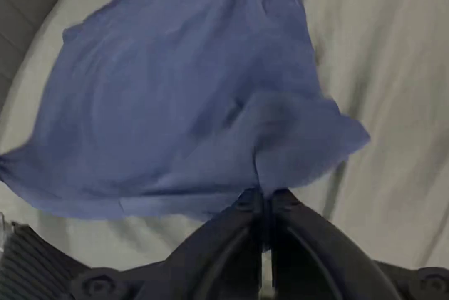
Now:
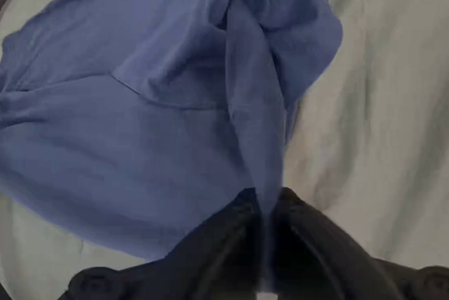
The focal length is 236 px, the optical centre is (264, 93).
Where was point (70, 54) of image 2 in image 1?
[147, 17]
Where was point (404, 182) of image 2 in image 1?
[366, 41]
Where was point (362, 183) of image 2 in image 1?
[340, 43]
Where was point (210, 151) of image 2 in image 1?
[254, 37]
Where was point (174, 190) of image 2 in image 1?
[233, 60]
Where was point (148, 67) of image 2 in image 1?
[213, 9]
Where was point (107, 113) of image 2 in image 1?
[185, 36]
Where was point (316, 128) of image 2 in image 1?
[312, 22]
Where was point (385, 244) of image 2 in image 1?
[362, 73]
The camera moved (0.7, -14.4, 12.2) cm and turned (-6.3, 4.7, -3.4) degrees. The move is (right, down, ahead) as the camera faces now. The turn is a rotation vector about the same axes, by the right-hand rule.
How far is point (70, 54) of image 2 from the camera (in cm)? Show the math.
In image 1: (147, 17)
Lens distortion: too large to triangulate
Estimated depth ≈ 22.8 cm
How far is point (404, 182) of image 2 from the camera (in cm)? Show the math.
In image 1: (366, 41)
Lens distortion: too large to triangulate
Estimated depth ≈ 13.7 cm
